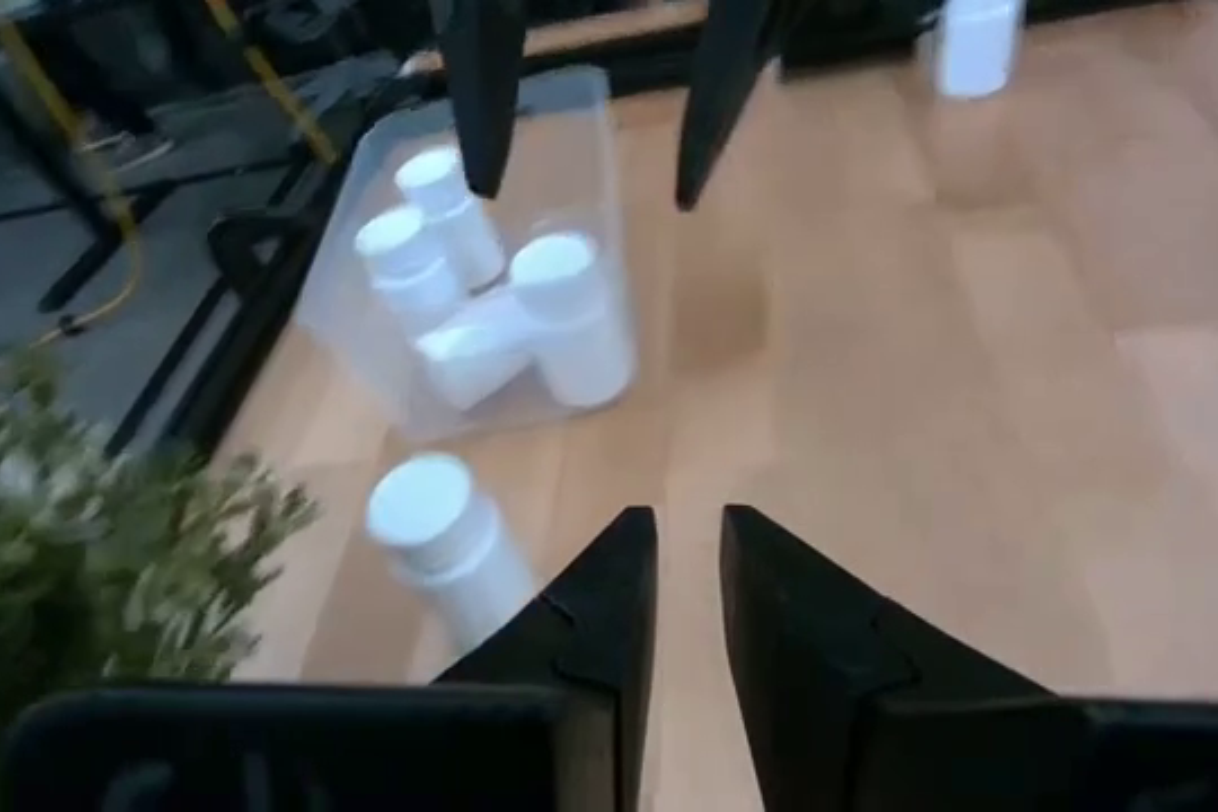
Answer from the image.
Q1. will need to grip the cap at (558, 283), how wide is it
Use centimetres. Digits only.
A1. 3.7

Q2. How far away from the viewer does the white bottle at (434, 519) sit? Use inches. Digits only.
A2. 9.0

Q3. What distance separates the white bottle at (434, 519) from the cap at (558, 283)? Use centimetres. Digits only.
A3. 11.4

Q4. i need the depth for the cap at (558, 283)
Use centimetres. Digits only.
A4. 29.4

